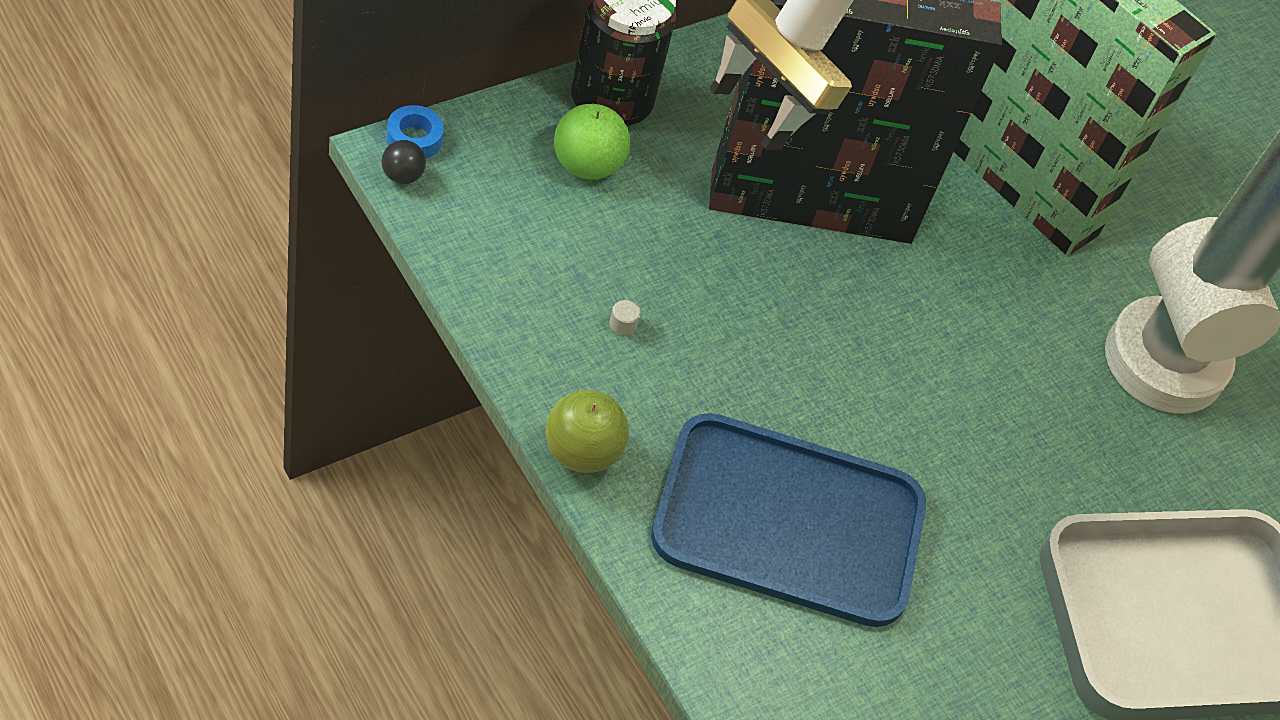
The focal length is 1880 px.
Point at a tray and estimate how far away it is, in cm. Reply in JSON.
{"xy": [790, 520], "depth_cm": 168.0}
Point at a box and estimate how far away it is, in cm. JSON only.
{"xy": [1079, 105], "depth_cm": 180.8}
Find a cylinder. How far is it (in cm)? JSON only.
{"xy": [624, 317], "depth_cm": 175.4}
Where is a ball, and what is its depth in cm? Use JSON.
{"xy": [403, 162], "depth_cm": 179.8}
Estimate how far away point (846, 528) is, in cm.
168.5
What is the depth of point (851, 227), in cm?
188.1
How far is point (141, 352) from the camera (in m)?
2.52
